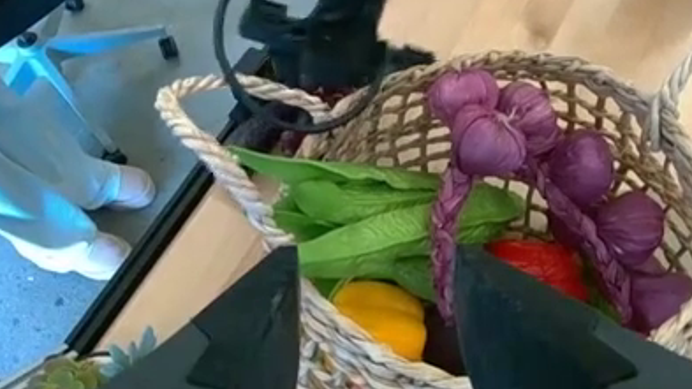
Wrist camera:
Would cropping away the left half of this picture keep the tomato at pixel <543, 259> in view?
Answer: yes
From the viewpoint of someone standing in front of the camera but facing away from the lens, on which side, right or left, does the yellow pepper at pixel <374, 303> sit relative to the tomato at pixel <543, 259>?
Answer: left
